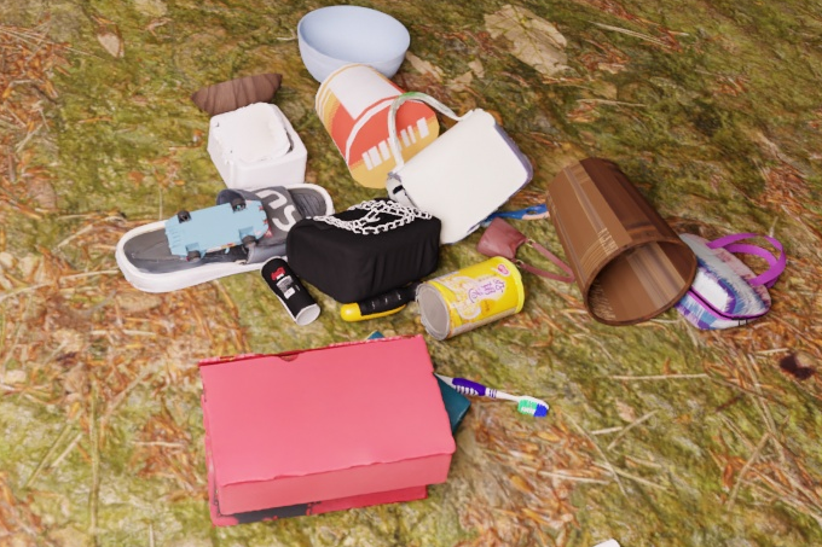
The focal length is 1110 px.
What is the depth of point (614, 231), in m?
1.218
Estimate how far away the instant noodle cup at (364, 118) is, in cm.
137.5
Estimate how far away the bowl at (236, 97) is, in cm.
139.1
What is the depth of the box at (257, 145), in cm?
133.1
